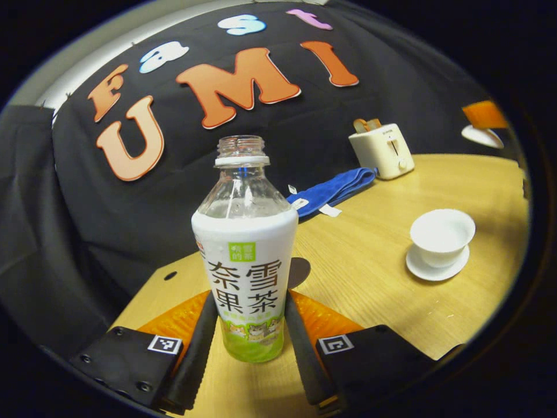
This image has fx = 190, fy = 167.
is the spot at pixel (x=112, y=245) behind the spot at pixel (x=179, y=332) depth-wise
Yes
farther from camera: the spot at pixel (x=315, y=280) or the spot at pixel (x=174, y=209)?
The spot at pixel (x=174, y=209)
Give the 3D distance separating the spot at pixel (x=169, y=255) and the spot at pixel (x=112, y=245).
Roughly 273mm
How far does the camera sit from the spot at pixel (x=196, y=260)?
Roughly 550mm
Which is closest to the camera between the spot at pixel (x=194, y=99) and the spot at pixel (x=169, y=255)?
The spot at pixel (x=194, y=99)
